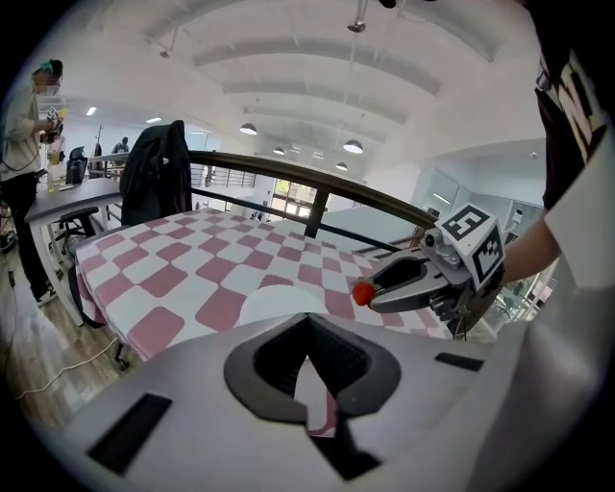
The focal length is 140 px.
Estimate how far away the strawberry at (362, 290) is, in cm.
17.8
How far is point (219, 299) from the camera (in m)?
0.22
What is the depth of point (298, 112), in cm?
347.1
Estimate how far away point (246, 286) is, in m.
0.27
